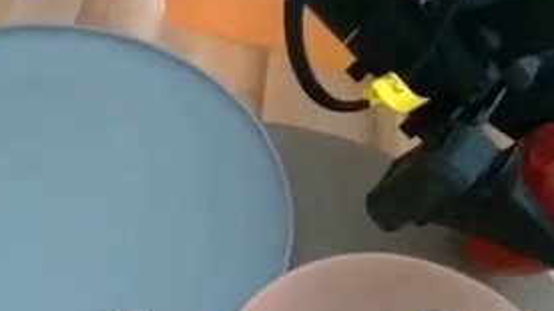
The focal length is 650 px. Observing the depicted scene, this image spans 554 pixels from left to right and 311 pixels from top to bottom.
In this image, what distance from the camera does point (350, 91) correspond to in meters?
0.472

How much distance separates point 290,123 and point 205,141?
2.61 inches

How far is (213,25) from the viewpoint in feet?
1.547

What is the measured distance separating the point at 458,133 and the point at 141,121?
192 millimetres

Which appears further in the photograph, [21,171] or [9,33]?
[9,33]

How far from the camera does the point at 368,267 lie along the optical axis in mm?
293

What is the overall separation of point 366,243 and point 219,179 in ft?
0.305

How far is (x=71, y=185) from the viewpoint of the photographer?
0.354 metres

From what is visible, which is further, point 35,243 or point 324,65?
point 324,65

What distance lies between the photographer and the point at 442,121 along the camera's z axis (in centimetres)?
30.9

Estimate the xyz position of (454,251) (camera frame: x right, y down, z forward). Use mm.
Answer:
(105, 58, 393)

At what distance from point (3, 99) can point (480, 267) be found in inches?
11.82

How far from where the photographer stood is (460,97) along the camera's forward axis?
0.325m

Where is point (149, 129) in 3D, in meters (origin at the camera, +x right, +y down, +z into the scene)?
(-0.078, -0.015, 0.395)

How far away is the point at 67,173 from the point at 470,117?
8.42 inches

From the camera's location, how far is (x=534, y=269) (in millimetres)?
353

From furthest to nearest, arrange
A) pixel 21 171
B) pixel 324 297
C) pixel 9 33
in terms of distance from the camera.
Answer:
pixel 9 33 > pixel 21 171 > pixel 324 297

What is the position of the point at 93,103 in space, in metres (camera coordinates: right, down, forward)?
(-0.113, -0.032, 0.398)

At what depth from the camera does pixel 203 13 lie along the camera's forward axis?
0.466m

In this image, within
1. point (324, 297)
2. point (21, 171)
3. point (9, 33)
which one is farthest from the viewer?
point (9, 33)

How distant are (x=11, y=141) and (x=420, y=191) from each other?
0.228 m

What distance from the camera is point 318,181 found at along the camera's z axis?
406 mm

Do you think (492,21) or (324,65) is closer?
(492,21)
